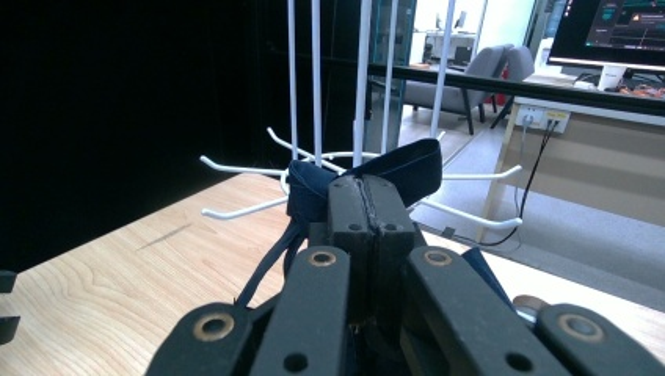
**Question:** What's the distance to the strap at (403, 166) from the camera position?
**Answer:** 14 cm

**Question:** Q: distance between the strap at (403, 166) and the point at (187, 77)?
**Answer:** 117 cm

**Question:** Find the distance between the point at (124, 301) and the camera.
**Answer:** 39 cm

